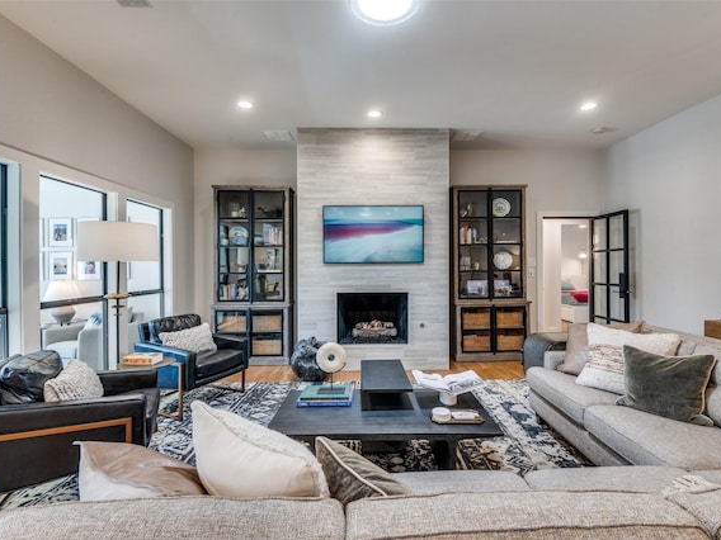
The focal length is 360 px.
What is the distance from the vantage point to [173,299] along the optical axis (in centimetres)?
457

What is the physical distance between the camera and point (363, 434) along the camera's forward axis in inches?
72.5

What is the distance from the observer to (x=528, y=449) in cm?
231

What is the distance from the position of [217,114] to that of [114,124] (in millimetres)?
945

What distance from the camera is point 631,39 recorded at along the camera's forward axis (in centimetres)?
248

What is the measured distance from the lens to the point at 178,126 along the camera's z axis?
13.8 feet

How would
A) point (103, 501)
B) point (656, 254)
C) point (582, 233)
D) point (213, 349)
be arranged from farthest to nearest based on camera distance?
point (582, 233) > point (656, 254) > point (213, 349) > point (103, 501)

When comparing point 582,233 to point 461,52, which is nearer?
point 461,52

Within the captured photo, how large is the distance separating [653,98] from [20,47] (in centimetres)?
524

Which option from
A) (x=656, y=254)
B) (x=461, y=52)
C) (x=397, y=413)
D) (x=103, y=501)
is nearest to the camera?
(x=103, y=501)

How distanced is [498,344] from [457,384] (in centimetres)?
275

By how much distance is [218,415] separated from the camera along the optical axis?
0.98 m

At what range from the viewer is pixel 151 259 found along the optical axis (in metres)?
2.86

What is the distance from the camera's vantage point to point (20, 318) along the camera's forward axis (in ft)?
8.13

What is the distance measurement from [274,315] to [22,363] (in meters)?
2.69

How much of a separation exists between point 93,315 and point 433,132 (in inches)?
158

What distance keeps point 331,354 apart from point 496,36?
8.20 ft

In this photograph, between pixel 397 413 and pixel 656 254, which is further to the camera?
pixel 656 254

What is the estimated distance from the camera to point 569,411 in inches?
84.5

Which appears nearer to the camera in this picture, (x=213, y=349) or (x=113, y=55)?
(x=113, y=55)

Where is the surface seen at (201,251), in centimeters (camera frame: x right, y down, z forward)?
(-224, -26, 511)

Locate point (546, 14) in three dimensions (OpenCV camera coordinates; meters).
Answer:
(1.19, -1.63, 2.23)

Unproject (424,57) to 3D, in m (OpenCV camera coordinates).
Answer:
(0.50, -1.64, 2.74)
